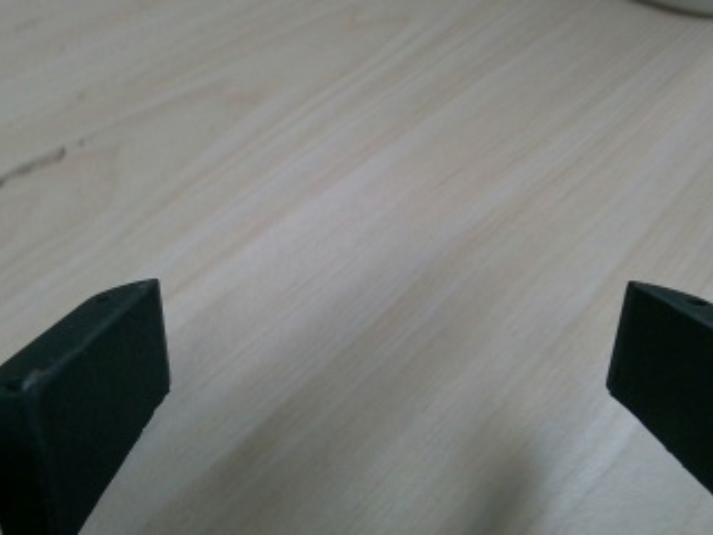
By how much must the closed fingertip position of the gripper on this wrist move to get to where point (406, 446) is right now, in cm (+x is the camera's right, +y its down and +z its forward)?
(0.5, 3.7, 0.5)

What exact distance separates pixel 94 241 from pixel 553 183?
14.9cm

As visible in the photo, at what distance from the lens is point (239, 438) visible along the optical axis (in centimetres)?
11.7

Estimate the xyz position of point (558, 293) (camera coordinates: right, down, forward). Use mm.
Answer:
(58, 7, 141)

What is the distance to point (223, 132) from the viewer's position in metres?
0.171

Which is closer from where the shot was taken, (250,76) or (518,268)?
(518,268)

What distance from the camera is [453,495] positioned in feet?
0.367

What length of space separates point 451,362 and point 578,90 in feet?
0.421

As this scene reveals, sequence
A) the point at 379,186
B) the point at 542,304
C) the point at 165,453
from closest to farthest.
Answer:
1. the point at 165,453
2. the point at 542,304
3. the point at 379,186

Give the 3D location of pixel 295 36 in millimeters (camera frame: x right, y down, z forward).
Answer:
(-26, -97, 202)

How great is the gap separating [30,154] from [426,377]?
15.2 centimetres

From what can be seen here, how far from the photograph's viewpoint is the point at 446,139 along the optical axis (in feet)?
0.567

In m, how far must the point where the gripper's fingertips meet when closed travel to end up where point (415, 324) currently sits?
0.026

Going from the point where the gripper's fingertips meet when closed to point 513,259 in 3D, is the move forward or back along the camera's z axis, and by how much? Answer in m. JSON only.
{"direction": "forward", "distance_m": 0.034}

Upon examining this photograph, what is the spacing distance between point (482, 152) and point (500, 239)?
37mm

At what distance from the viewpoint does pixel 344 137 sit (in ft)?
0.564

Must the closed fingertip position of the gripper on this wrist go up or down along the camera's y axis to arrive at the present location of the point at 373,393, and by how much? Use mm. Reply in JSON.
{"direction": "down", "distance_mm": 26}

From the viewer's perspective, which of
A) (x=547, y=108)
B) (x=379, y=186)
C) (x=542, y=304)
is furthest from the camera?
(x=547, y=108)

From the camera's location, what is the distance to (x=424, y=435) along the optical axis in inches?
4.68

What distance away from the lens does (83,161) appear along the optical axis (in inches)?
6.36

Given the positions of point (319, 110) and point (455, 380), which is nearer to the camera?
point (455, 380)

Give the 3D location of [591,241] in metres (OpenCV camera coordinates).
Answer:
(0.073, -0.008, 0.151)

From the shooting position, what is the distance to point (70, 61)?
0.619 feet

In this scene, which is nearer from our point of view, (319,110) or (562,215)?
(562,215)

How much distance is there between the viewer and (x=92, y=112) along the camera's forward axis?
0.174 meters

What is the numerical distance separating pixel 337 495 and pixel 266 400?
0.029 metres

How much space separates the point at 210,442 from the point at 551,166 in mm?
139
